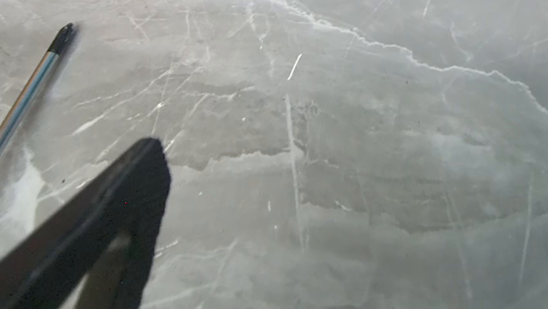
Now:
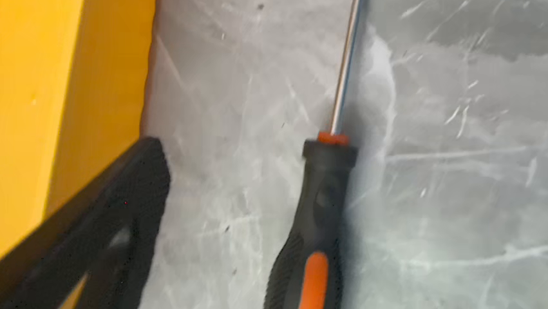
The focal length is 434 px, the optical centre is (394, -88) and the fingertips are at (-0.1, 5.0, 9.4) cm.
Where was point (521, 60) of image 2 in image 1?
[211, 166]
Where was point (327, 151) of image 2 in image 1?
out of view
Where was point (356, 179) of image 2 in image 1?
out of view
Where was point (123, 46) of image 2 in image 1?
out of view
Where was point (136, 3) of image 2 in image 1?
out of view
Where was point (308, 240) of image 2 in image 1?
out of view
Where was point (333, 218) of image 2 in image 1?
out of view
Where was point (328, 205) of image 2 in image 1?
out of view
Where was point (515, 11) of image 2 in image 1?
[217, 107]
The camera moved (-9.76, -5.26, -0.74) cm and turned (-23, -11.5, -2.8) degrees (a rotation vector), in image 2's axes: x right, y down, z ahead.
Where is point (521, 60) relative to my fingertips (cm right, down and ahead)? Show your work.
In image 1: (211, 166)
Lens distortion: small
Corrected for the turn = (211, 166) rotated by (23, 11.5, 2.8) degrees = (317, -45)
Disparity in x = 317 - 521 = -204 px
Pixels from centre = 317 - 394 = -77 px
Depth = (focal length · move right - pixels from centre · move ahead) / disparity = (434 · (-9.76) - (-77) · (-0.74)) / (-204) = (-4235.84 - 56.98) / (-204) = -4292.82 / (-204) = 21.0 cm
Right of the camera ≈ 6.2 cm
Down from the camera ≈ 6.7 cm
Offset = (right, down, depth) - fingertips = (6.2, 6.7, 21.0) - (-0.1, 5.0, 9.4) = (6.3, 1.7, 11.6) cm
Between the fingers? no
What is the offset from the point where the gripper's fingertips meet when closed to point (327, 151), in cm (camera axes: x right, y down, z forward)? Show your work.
In image 1: out of view, so can't triangulate
Estimated depth ≈ 19.1 cm
Right of the camera ≈ -3.0 cm
Down from the camera ≈ 9.8 cm
Offset = (right, down, depth) - fingertips = (-3.0, 9.8, 19.1) - (-0.1, 5.0, 9.4) = (-2.9, 4.8, 9.7) cm
Between the fingers? no
